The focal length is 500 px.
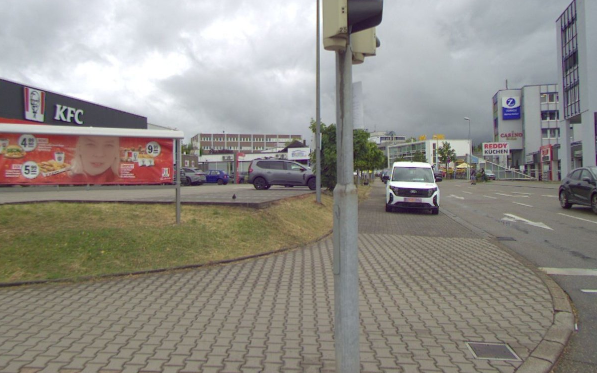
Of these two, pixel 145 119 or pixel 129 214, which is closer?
pixel 129 214

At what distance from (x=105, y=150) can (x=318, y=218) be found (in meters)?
5.53

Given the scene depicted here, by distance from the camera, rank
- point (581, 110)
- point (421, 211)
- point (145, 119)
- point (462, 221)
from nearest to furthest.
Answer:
point (462, 221), point (421, 211), point (145, 119), point (581, 110)

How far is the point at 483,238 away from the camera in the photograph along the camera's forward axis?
10.3 metres

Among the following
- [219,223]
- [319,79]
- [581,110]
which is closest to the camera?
[219,223]

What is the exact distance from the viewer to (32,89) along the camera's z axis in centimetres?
2776

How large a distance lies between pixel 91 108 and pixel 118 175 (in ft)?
92.0

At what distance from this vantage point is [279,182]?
85.7 ft

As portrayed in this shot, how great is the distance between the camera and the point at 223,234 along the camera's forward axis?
8.70 metres

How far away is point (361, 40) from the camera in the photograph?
3.42m

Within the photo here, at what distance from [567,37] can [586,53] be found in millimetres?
7014

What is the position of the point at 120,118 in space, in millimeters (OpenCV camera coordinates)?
(-13794, -5065, 37704)

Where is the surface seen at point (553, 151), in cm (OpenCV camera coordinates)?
(3627, -489, 7269)

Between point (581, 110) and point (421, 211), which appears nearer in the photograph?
point (421, 211)

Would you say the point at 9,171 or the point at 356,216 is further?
the point at 356,216

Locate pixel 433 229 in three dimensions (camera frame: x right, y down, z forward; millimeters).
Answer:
(3214, 967, 12155)

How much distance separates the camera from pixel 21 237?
7267 millimetres

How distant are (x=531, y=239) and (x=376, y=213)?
6.08m

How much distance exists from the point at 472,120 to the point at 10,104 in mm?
61319

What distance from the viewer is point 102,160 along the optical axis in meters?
8.37

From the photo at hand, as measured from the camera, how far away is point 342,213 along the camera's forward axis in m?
15.0

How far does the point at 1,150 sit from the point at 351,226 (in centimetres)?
749

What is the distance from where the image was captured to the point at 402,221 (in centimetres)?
1369
